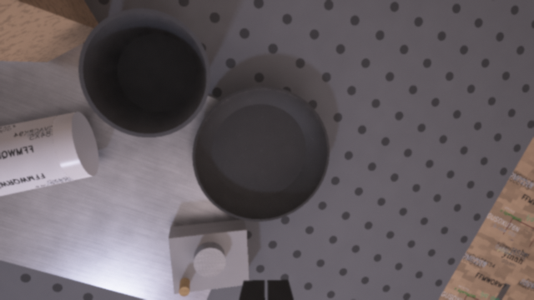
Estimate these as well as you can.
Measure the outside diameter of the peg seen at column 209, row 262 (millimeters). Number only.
31
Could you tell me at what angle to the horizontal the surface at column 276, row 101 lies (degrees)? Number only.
37
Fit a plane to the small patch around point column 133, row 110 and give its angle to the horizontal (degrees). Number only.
80
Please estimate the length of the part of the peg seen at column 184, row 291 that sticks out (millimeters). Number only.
16
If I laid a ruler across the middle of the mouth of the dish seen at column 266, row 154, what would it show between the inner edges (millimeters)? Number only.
129
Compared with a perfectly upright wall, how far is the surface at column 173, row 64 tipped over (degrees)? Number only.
90
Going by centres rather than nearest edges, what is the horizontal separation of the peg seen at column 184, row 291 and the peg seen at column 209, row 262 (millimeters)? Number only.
36
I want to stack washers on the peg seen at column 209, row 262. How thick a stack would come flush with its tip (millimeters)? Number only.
13
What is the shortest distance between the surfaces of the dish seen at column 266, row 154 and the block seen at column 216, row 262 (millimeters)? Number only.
8
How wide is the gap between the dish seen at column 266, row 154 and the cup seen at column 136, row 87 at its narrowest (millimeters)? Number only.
14
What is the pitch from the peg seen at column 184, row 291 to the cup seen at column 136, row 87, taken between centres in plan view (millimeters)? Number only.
204
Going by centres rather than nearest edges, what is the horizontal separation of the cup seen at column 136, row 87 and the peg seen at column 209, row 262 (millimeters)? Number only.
182
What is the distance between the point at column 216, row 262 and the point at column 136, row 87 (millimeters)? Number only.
182
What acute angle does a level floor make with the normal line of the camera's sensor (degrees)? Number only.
74
